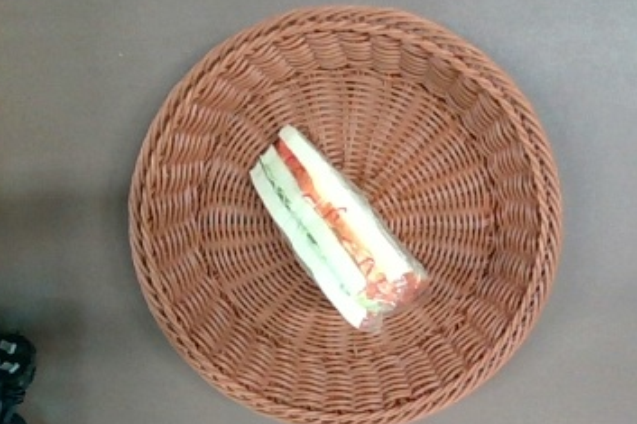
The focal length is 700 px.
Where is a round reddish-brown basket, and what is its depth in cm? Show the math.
Pixel: (179, 284)
Endpoints: (129, 218), (562, 218)
Apparent span = 562 - 129 = 433 px
Real span ~ 29.4 cm
Depth = focal length * real span / apparent span = 700 * 29.4 / 433 = 47.5 cm
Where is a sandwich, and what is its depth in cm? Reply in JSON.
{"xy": [334, 231], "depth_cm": 42.7}
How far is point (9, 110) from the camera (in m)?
0.511
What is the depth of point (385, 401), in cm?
52.2
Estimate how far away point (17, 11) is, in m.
0.494
